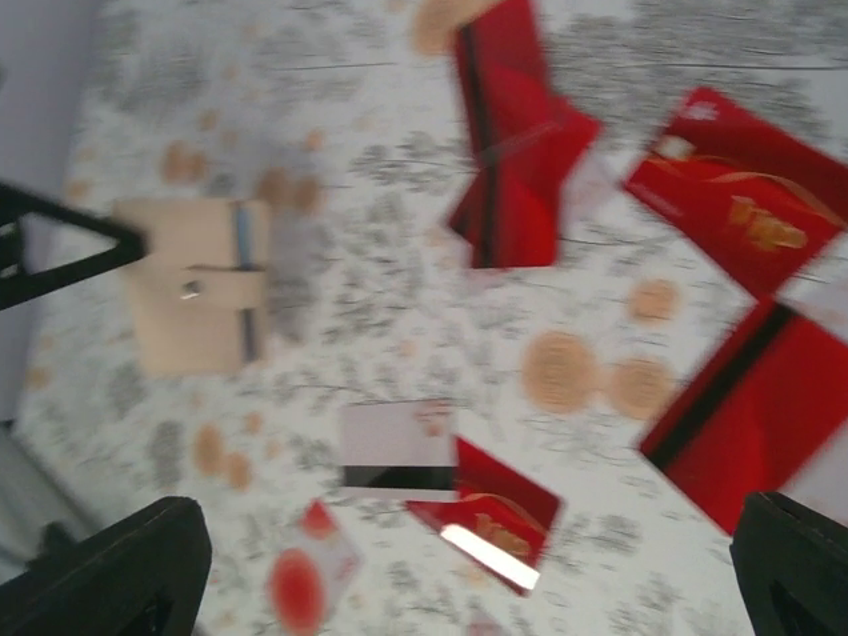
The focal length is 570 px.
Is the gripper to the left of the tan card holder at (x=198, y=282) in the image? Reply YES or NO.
NO
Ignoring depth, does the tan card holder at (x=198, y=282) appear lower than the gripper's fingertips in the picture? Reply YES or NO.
NO.
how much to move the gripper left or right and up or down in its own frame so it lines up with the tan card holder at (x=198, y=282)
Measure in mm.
Move the gripper 167 millimetres to the left and 52 millimetres down.
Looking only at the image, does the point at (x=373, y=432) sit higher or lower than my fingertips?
The point at (x=373, y=432) is higher in the image.
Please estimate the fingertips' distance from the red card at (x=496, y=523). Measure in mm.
It measures 204 millimetres.
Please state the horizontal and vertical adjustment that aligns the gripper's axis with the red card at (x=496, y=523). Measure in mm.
The in-plane displacement from the gripper axis to the red card at (x=496, y=523) amounts to 10 millimetres to the right and 143 millimetres down.
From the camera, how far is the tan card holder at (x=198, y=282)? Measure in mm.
Maybe 338 millimetres.
